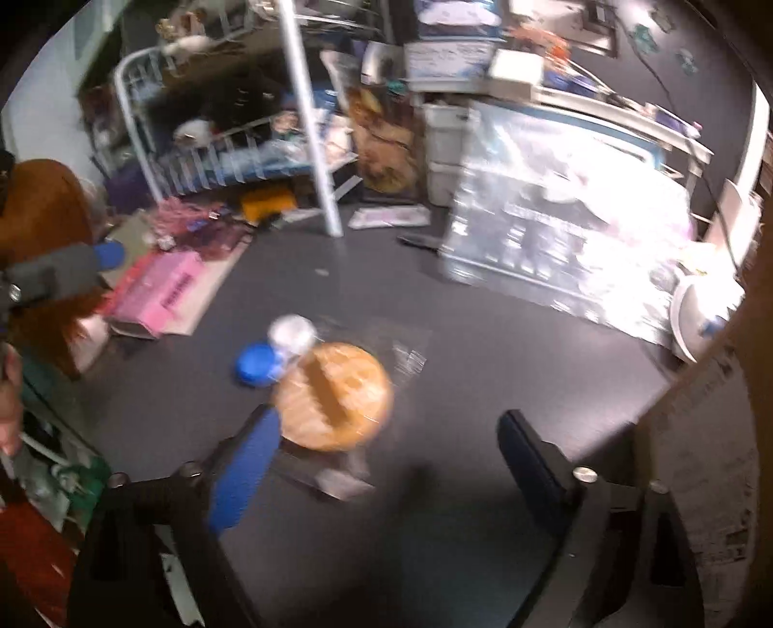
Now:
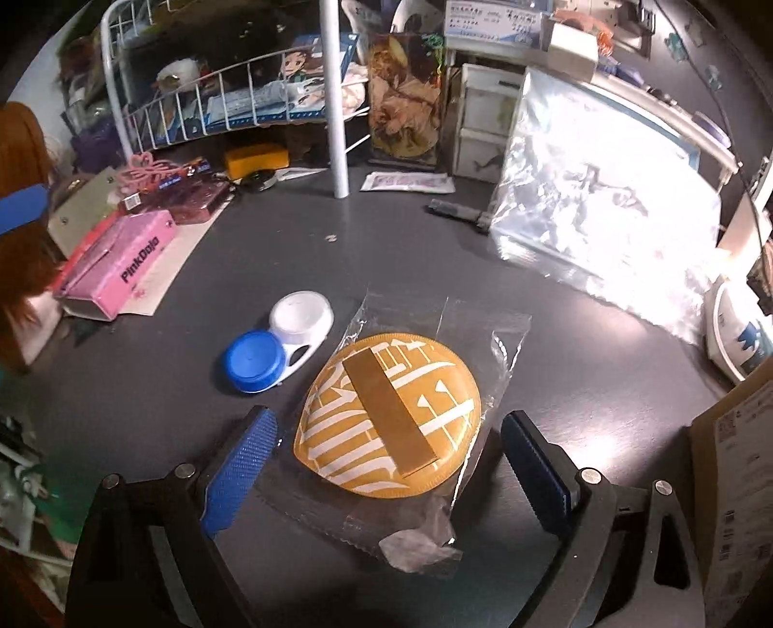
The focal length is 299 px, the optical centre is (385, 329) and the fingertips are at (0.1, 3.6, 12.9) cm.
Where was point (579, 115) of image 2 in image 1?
[527, 137]
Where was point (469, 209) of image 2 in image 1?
[434, 238]
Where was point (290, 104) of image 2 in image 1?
[285, 160]
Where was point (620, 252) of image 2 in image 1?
[572, 263]
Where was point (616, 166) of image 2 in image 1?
[566, 181]
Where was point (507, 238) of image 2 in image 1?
[457, 262]
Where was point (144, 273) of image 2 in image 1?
[181, 302]
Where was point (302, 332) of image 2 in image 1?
[291, 344]
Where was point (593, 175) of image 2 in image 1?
[541, 194]
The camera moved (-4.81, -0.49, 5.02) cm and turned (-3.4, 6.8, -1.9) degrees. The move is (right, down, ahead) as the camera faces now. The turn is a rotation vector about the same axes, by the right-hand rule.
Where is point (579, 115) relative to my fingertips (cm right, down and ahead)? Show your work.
Match in image 1: (527, 137)
Lens distortion: too large to triangulate
Depth ≈ 15.1 cm
Right of the camera ≈ 15.4 cm
Down from the camera ≈ -16.9 cm
Offset = (right, down, depth) - fingertips = (15.4, -16.9, 15.1) - (0.1, 3.6, 12.9) = (15.3, -20.5, 2.2) cm
Between the fingers? no
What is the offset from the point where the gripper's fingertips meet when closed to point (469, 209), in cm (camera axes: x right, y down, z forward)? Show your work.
Match in image 1: (434, 238)
Lens distortion: small
With the camera's turn undone = (434, 238) rotated by (3.4, -6.8, 1.9) degrees = (402, 221)
Shift in x = 402 - 469 = -67 px
Pixels from centre = 402 - 385 = 17 px
Depth = (focal length · move right - pixels from centre · move ahead) / shift = (299 · (-4.81) - 17 · 5.02) / (-67) = (-1438.19 - 85.34) / (-67) = -1523.53 / (-67) = 22.7 cm
Right of the camera ≈ 7.0 cm
Down from the camera ≈ -10.0 cm
Offset = (right, down, depth) - fingertips = (7.0, -10.0, 22.7) - (0.1, 3.6, 12.9) = (6.9, -13.6, 9.8) cm
Between the fingers? no
